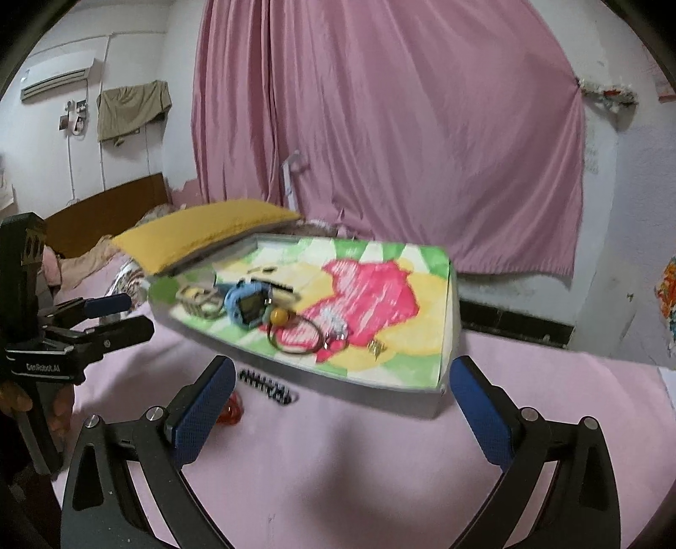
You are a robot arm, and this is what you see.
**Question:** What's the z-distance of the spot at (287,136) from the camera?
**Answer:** 51.2 in

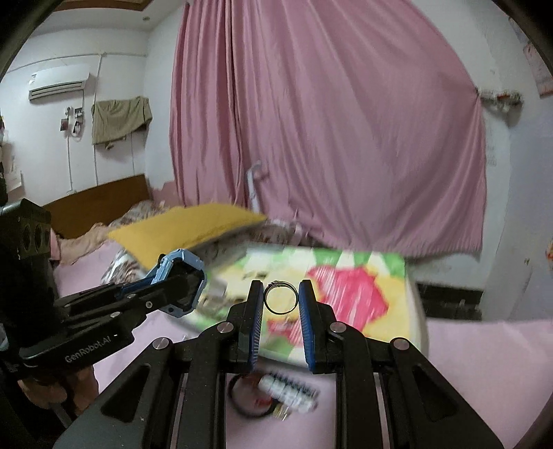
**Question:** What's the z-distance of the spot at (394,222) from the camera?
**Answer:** 43.6 in

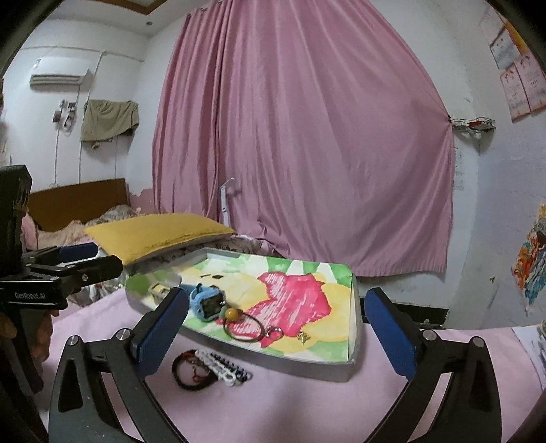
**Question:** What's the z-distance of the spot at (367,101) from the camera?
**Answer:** 37.9 in

